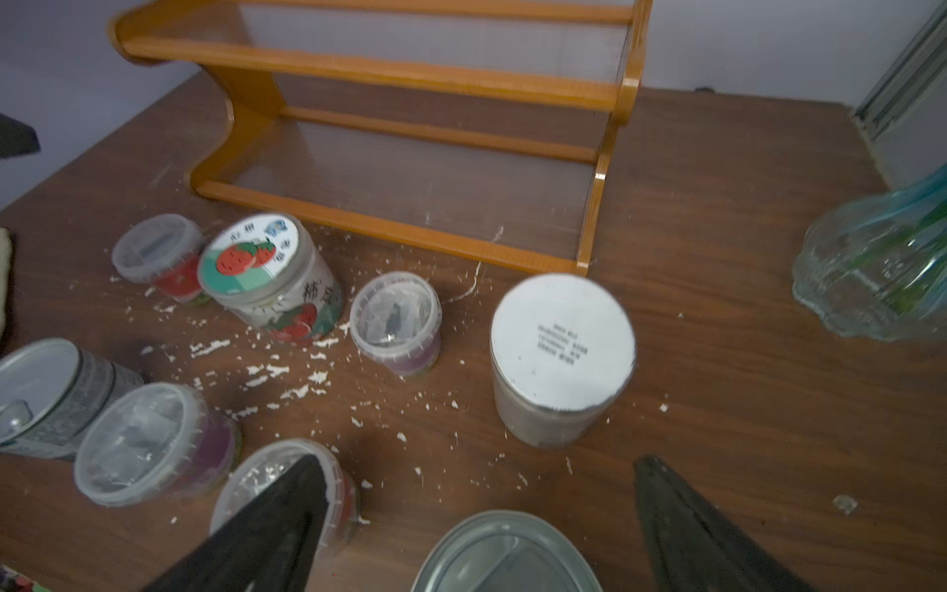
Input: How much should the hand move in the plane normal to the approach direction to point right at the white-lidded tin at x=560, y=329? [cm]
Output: 5 cm to the right, 2 cm down
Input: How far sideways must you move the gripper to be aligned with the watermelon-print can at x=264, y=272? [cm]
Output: 16 cm to the left
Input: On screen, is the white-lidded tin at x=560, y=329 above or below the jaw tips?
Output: above
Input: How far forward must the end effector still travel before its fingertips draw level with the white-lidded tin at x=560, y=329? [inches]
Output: 4 in
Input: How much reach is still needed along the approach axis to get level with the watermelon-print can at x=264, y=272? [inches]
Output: 7 in
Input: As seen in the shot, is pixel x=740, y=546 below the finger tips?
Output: yes
